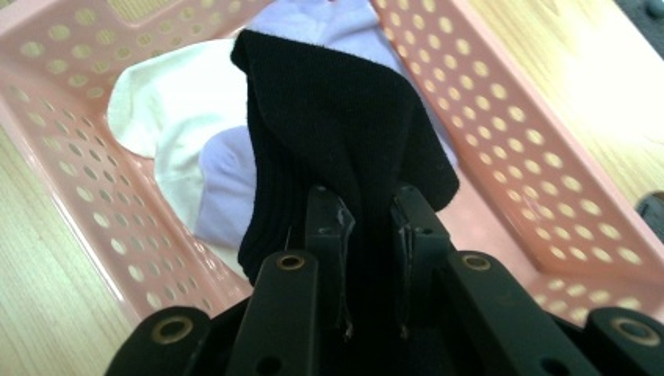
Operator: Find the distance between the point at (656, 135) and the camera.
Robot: 25 cm
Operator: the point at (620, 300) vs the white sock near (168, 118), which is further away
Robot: the white sock near (168, 118)
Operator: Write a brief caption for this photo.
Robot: Gripper over socks in a pink basket
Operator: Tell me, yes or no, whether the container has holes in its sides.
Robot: Yes, it does.
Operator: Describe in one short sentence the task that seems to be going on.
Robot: A gripper seems to be picking up or placing socks in a basket.
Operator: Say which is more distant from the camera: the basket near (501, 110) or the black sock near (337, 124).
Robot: the basket
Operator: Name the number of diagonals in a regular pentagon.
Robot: A regular pentagon has five diagonals.
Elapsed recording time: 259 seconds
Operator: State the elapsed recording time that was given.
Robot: The elapsed recording time is 259 seconds.
